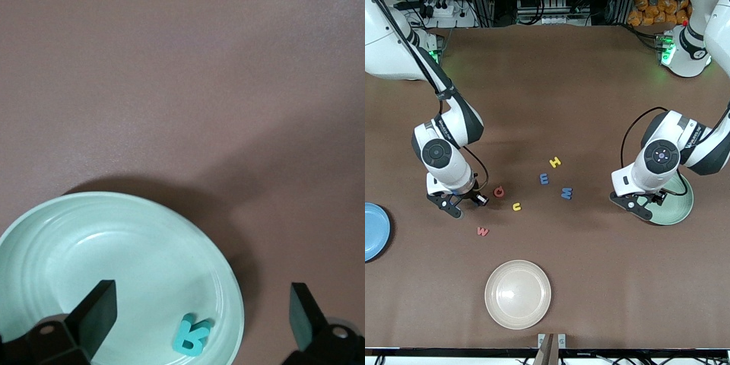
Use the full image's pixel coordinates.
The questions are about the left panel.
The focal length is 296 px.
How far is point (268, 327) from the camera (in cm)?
25.2
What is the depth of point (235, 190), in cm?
22.1
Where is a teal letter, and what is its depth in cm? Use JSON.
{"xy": [191, 334], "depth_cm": 24.3}
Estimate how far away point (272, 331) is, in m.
0.25
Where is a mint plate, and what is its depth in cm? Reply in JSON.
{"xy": [23, 250], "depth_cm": 22.9}
